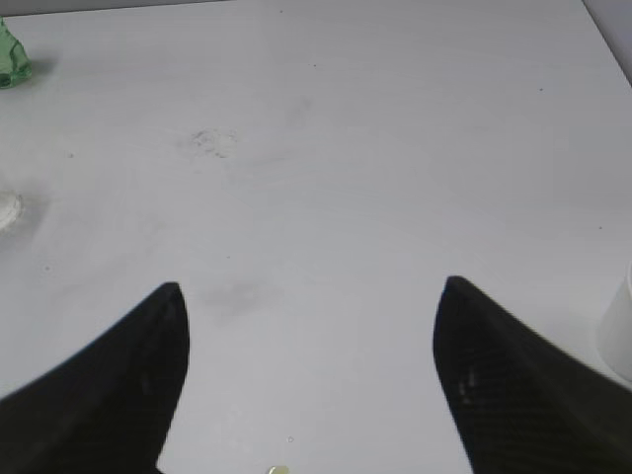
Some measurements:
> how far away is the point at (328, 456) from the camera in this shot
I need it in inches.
roughly 11.7in
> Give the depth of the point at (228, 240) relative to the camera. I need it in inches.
roughly 15.9in
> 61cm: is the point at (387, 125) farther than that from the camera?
nope
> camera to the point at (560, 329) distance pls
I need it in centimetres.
roughly 33.4cm
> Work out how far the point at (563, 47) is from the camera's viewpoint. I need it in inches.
roughly 20.5in
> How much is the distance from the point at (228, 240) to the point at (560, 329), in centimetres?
roughly 25.6cm
